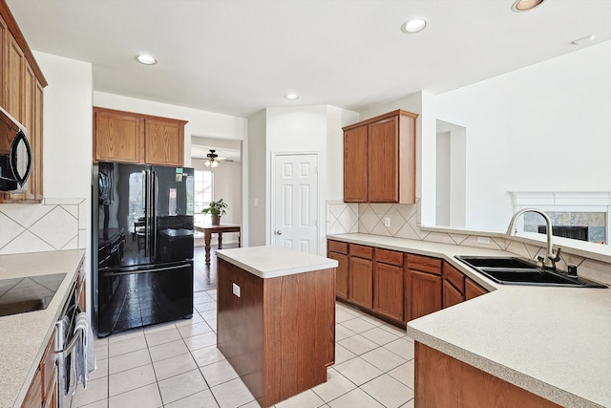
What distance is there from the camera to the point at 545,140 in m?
4.97

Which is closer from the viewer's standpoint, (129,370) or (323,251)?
(129,370)

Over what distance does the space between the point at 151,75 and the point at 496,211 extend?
5489mm

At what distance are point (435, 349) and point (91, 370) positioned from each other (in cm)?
198

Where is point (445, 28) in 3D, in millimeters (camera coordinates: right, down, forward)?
(1040, -1306, 2217)

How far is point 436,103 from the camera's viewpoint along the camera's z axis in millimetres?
3857

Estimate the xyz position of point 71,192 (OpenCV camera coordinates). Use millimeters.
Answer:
(-2116, -103, 2691)

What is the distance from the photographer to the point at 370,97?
12.3 feet

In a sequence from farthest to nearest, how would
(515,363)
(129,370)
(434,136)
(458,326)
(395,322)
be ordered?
(434,136), (395,322), (129,370), (458,326), (515,363)

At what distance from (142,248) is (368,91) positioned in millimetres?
3015

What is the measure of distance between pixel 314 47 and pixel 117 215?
7.84ft

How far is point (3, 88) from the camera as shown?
161 centimetres

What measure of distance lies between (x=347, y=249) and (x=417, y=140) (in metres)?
1.55

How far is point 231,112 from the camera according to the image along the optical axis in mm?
4336

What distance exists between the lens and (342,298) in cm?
379

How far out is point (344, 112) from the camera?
13.9ft

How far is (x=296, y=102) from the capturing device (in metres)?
3.93

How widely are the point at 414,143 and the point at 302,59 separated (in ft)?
5.54

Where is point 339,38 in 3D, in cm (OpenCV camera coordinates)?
(27, -132, 238)

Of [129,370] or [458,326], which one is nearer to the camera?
[458,326]

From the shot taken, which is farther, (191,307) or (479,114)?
(479,114)

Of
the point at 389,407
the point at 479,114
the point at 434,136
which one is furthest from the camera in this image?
the point at 479,114

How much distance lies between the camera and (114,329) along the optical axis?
2877 millimetres
